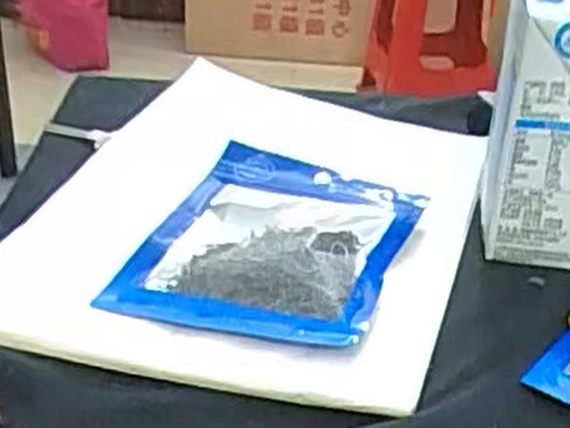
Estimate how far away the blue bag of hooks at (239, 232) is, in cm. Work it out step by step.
Edges: (123, 265), (366, 335)
Actual span ~ 10.3 cm
Apparent span = sqrt((366 - 123)**2 + (335 - 265)**2) = 253 px
Focal length ~ 920 px
Distance = focal length * actual span / apparent span = 920 * 10.3 / 253 = 37.5 cm
